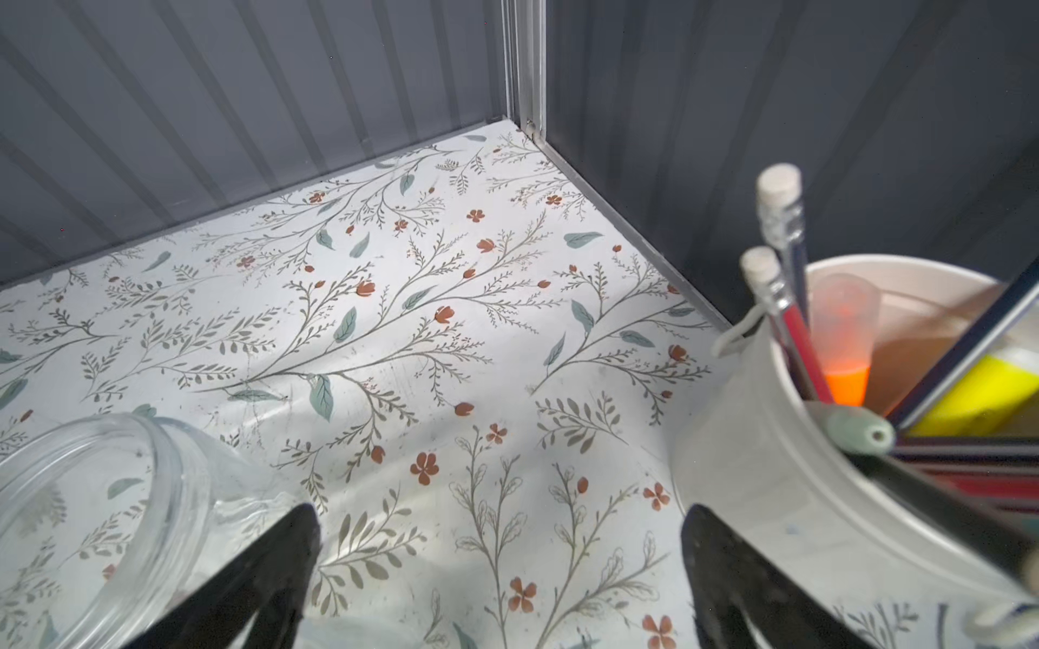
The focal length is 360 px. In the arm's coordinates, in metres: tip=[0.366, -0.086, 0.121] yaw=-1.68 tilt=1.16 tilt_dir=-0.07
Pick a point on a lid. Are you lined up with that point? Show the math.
Lid: pixel (95, 523)
Spot straight below the gripper: (522, 581)
Error right in the picture ≈ -0.248 m
Error up in the picture ≈ 0.025 m
Picture right, in the arm's axes = (cos(yaw), sin(yaw)) = (cos(-1.68), sin(-1.68)) = (-0.109, -0.994)
Picture up, in the arm's axes = (-sin(yaw), cos(yaw)) = (0.994, -0.109)
Move = error right × picture right + error up × picture up = -0.248 × (-0.109, -0.994) + 0.025 × (0.994, -0.109) = (0.052, 0.244) m
New position = tip + move = (0.366, -0.086) + (0.052, 0.244) = (0.418, 0.158) m
Length of the move = √(0.052² + 0.244²) = 0.249 m
Lined up (within 0.02 m)? 0.249 ≥ 0.02, so no
